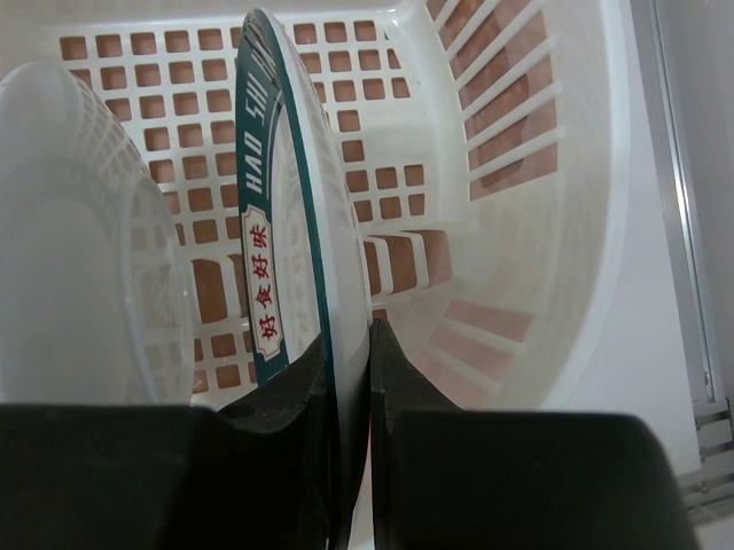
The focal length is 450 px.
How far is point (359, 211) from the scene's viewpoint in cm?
32.4

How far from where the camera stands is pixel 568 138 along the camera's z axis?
0.695 feet

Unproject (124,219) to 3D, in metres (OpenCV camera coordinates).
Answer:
(-0.096, -0.020, 0.169)

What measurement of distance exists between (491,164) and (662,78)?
0.240 metres

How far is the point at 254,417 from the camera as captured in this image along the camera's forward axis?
7.0 centimetres

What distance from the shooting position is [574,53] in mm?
203

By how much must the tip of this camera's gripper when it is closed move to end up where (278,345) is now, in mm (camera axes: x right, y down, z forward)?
(-46, 20, 88)

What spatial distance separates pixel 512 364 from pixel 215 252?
0.203m

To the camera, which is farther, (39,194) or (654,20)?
(654,20)

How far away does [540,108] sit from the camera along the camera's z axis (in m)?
0.231

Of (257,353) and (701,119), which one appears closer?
(257,353)

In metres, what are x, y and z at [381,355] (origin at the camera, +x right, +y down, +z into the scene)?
(0.001, 0.020, 0.107)

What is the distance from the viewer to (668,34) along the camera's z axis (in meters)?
0.401

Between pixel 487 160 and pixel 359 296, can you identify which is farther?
pixel 487 160

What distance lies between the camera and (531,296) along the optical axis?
0.731 ft

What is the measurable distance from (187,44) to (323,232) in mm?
279

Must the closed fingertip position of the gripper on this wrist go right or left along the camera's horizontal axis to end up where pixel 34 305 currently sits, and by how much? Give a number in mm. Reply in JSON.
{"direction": "left", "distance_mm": 88}

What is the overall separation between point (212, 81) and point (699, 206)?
0.423 m

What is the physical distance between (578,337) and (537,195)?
84 millimetres

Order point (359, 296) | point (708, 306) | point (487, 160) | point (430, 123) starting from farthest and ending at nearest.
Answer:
point (708, 306), point (430, 123), point (487, 160), point (359, 296)

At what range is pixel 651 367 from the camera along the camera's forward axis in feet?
1.237

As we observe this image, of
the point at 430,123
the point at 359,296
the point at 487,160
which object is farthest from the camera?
the point at 430,123

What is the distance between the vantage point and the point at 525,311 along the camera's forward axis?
0.730ft

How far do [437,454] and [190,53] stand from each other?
1.126 ft

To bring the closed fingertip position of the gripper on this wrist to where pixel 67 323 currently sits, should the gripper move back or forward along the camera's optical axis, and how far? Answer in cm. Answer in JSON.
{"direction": "back", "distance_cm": 1.8}

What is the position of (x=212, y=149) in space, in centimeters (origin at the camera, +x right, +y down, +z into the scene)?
(-11.2, -8.3, 30.6)

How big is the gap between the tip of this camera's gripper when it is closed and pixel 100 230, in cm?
9.6
